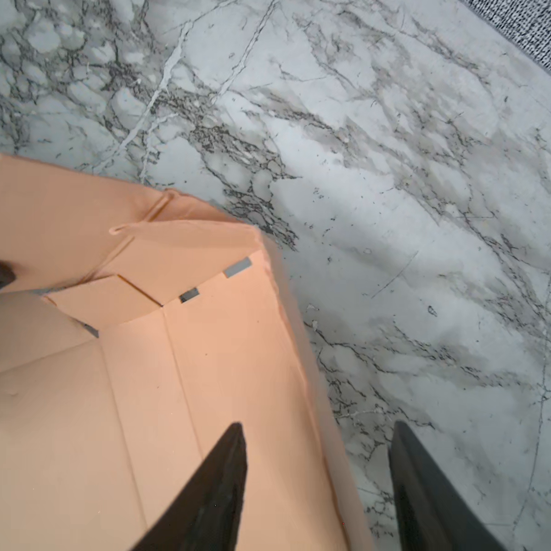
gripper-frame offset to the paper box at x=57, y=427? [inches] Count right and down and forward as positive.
-5.5, 2.4, 2.0

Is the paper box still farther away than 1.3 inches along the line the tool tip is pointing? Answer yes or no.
Yes

